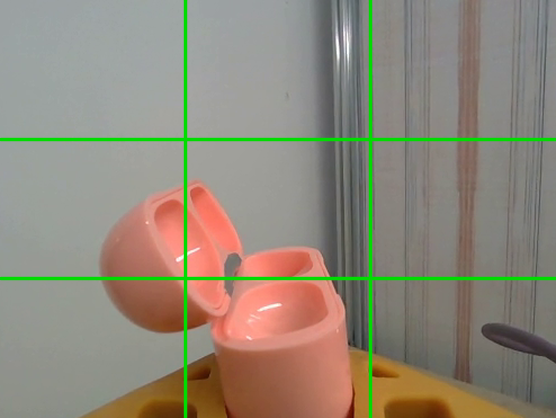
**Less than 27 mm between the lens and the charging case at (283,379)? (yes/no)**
no

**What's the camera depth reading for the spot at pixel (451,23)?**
~777 mm

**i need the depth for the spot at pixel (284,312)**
~73 mm

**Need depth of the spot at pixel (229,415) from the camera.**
~68 mm

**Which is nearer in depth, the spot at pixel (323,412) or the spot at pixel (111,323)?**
the spot at pixel (323,412)

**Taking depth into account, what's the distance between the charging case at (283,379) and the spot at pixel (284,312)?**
~14 mm

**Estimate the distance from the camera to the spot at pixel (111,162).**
~632 mm

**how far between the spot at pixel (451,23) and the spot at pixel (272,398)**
~859 mm

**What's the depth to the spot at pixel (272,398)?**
~62 mm

